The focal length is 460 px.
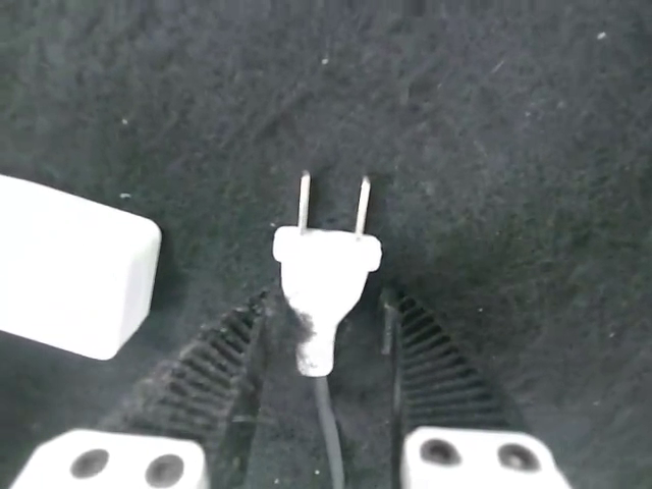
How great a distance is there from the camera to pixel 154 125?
0.101 metres

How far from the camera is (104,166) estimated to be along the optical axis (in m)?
0.105

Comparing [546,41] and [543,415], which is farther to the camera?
[543,415]

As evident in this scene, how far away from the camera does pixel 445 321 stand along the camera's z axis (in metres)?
0.117

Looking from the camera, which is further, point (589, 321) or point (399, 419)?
point (589, 321)

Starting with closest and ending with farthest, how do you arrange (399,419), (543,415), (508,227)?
1. (399,419)
2. (508,227)
3. (543,415)

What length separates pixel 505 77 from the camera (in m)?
0.094

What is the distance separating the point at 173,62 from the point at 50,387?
9.9cm

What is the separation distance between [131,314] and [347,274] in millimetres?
49

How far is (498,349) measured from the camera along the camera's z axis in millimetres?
120

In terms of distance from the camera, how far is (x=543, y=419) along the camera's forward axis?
129mm

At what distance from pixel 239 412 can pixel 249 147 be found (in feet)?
0.180

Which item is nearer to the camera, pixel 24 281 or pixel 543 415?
pixel 24 281

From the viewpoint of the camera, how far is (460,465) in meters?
0.073

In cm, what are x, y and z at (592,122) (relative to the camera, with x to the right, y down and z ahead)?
(5.6, -2.4, 9.6)

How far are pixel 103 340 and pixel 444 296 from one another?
80mm

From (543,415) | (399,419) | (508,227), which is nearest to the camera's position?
(399,419)

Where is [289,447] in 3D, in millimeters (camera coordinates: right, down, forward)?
(-9, 62, 138)

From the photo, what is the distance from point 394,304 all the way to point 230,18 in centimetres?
7.1

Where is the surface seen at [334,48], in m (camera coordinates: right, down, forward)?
(0.003, -0.038, 0.093)

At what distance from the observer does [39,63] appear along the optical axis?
0.096 m

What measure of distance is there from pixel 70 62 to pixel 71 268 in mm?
42

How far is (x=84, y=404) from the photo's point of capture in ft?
0.441
